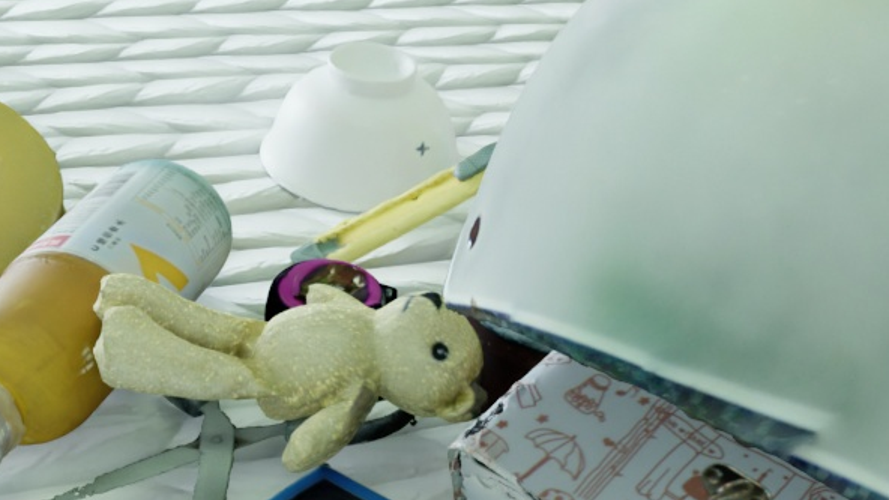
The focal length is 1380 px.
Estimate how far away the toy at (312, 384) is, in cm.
55.3
